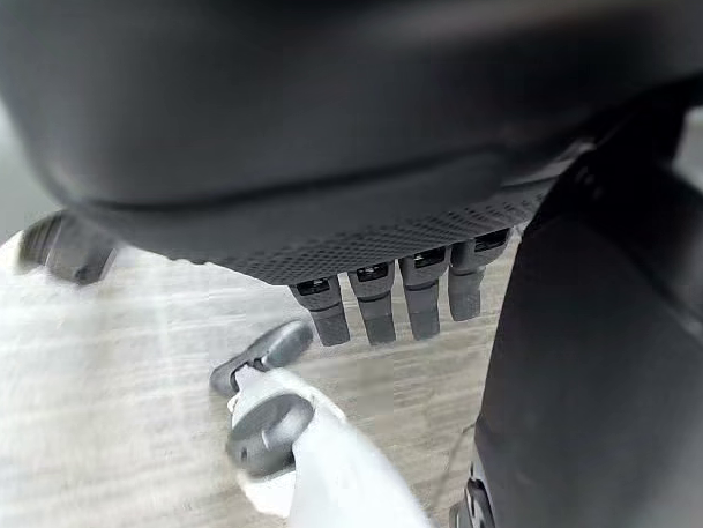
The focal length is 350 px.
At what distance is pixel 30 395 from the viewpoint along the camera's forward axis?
579mm

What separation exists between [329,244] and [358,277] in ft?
0.177

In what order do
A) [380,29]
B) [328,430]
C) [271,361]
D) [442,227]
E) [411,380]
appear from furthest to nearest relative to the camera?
[411,380], [271,361], [328,430], [442,227], [380,29]

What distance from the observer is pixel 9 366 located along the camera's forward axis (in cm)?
57.5

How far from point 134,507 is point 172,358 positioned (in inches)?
10.15

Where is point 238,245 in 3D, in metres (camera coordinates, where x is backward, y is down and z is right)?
(-0.070, -0.003, -0.022)

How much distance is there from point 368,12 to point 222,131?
0.079ft

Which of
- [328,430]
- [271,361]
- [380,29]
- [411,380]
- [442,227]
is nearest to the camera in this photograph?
[380,29]

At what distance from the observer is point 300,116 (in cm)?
5.0

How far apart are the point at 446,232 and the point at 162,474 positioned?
2.462ft

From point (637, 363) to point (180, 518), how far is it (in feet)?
2.633

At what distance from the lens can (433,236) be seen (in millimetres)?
80

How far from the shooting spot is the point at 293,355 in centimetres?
59.7

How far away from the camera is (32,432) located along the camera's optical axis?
0.577 meters

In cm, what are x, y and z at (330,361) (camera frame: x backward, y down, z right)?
(-71.0, 19.9, -4.2)

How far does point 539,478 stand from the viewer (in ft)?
0.210

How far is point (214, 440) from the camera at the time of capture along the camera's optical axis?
64.9cm

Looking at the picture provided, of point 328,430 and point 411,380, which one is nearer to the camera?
point 328,430

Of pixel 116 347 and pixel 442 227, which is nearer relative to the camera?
pixel 442 227

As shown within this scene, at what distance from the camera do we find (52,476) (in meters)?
0.578

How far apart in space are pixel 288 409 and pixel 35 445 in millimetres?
555

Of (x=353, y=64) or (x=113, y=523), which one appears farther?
(x=113, y=523)

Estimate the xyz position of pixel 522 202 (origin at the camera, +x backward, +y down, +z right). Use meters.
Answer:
(-0.070, -0.013, 0.035)
